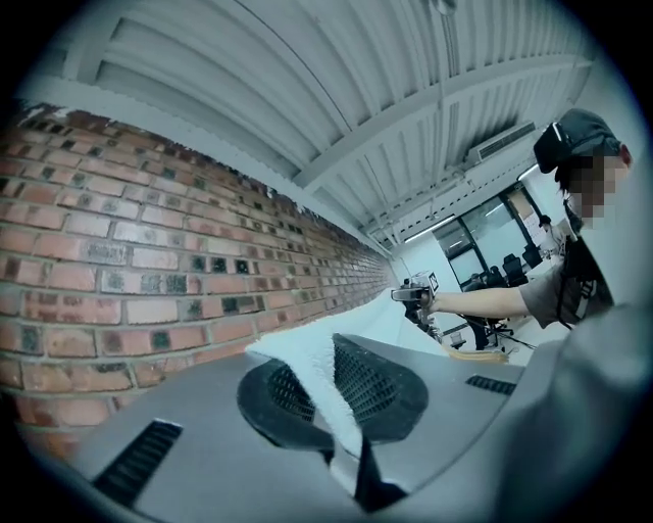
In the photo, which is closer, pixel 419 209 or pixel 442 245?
pixel 419 209

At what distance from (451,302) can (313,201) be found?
3.906ft

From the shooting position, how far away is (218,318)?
0.32 m

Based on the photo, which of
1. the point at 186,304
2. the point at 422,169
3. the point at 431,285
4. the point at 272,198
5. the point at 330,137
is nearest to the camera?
the point at 186,304

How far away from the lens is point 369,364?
69 millimetres

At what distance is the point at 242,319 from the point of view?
375 mm

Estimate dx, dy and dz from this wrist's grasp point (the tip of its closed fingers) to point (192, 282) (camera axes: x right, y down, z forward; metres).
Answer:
(-0.328, 0.001, 0.194)

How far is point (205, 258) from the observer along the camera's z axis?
35.8 cm

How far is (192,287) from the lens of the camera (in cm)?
30.1

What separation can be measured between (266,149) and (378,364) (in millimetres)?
1354

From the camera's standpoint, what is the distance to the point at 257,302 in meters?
0.44

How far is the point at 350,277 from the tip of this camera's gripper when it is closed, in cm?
106.5

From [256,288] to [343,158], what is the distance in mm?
1134

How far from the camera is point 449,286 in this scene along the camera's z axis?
3.10 metres

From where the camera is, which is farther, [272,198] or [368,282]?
[368,282]

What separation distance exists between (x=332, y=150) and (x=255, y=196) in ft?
2.81

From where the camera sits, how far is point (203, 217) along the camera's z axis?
0.40 m

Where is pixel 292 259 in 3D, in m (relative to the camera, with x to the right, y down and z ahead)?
(-0.143, 0.000, 0.676)

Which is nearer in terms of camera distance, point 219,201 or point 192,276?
point 192,276

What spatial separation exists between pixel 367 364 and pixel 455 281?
4.37 meters

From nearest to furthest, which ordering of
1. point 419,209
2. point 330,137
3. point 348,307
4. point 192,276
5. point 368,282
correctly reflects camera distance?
point 192,276, point 348,307, point 330,137, point 368,282, point 419,209

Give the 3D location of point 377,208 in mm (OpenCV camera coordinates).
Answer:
(834, -813, 2305)

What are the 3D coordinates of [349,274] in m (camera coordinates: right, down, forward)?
(0.190, 0.109, 1.157)

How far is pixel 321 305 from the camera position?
0.70 metres

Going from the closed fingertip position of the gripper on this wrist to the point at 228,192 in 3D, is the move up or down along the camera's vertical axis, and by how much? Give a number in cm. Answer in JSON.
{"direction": "up", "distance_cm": 31.8}

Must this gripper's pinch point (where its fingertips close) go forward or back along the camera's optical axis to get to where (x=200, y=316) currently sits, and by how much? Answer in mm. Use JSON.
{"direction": "forward", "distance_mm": 179}

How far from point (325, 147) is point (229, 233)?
3.725ft
